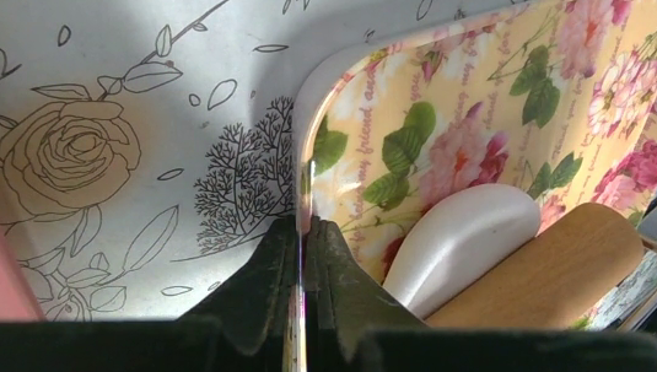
Prompt: Camera distance of point (356, 93)? Give it in cm. A rough figure will do. Spell it out.
Response: fourteen centimetres

Prompt: Next, the distance between point (356, 93) and point (33, 282). Give it in cm. A rough figure will do. Spell it out.
Response: nine centimetres

Prompt: Can you estimate how far point (43, 188) is from point (333, 167)? Give it in cm. A rough figure will do. Spell it out.
Response: seven centimetres

Prompt: Looking at this photo, is point (43, 188) farther from the camera than point (268, 130)? Yes or no?
Response: no

Prompt: Is the distance from the camera to point (33, 282) smaller than the distance from the camera to point (333, 167)? Yes or no?
Response: yes

